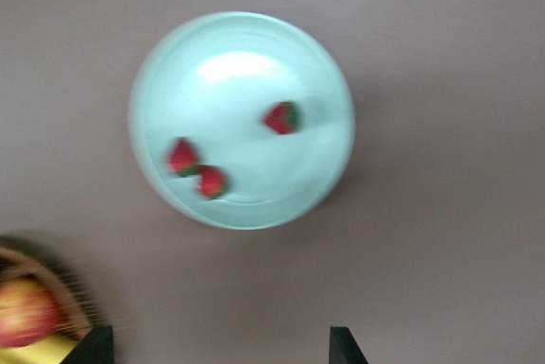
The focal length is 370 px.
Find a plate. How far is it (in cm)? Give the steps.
Pixel: (208, 83)
Opposite edges: (241, 12), (241, 229)
Size in pixels = 229 − 12 = 217 px
True size ≈ 19.5 cm
Depth = focal length × true size ÷ size in pixels = 370 × 19.5 ÷ 217 = 33.2 cm
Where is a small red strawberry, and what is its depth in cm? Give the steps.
Pixel: (281, 118)
Opposite edges: (264, 117), (298, 117)
Size in pixels = 298 − 264 = 34 px
True size ≈ 3.0 cm
Depth = focal length × true size ÷ size in pixels = 370 × 3.0 ÷ 34 = 32.6 cm
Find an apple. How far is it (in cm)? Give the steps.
Pixel: (21, 312)
Opposite edges: (2, 283), (32, 343)
Size in pixels = √((32 − 2)² + (343 − 283)²) = 67 px
True size ≈ 7.4 cm
Depth = focal length × true size ÷ size in pixels = 370 × 7.4 ÷ 67 = 40.9 cm
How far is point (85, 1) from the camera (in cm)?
33.4
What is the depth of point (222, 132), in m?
0.357
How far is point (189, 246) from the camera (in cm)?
41.0
